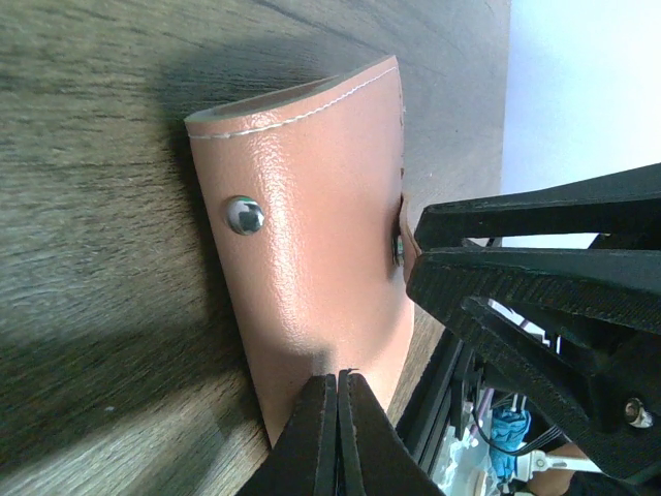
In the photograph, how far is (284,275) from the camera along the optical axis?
0.075m

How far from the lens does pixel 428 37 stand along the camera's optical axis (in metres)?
0.204

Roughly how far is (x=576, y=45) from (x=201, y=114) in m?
0.664

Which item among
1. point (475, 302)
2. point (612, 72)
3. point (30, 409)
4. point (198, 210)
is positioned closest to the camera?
point (30, 409)

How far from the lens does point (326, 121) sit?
0.251ft

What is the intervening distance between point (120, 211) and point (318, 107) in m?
0.038

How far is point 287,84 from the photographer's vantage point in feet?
0.325

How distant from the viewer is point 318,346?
0.088 metres

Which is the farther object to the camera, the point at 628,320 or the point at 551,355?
the point at 551,355

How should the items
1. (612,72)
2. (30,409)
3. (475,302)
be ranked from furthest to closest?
1. (612,72)
2. (475,302)
3. (30,409)

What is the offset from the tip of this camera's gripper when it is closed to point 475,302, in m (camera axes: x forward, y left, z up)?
(0.015, -0.038, 0.021)

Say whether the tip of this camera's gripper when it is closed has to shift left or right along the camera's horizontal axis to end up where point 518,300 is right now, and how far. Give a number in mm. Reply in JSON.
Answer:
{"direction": "right", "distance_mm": 43}

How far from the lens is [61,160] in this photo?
0.176ft

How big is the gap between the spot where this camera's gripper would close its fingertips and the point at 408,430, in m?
0.171

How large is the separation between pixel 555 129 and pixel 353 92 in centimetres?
62.4

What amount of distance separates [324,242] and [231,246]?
2.0 centimetres

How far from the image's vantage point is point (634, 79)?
542mm

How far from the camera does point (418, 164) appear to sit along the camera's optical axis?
0.207 m

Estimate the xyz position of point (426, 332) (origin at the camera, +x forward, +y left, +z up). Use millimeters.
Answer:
(252, -57, -50)

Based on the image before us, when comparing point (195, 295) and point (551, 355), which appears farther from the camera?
point (551, 355)

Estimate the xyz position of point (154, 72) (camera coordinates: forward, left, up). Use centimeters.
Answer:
(6.5, 2.9, 2.9)

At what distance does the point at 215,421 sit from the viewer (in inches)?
3.36

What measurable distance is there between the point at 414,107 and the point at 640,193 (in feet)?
0.365

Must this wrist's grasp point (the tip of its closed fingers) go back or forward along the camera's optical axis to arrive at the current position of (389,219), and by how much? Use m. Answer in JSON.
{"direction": "forward", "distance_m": 0.024}

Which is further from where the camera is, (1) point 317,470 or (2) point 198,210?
(2) point 198,210

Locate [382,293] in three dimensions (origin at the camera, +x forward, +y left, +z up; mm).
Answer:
(121, -14, -13)
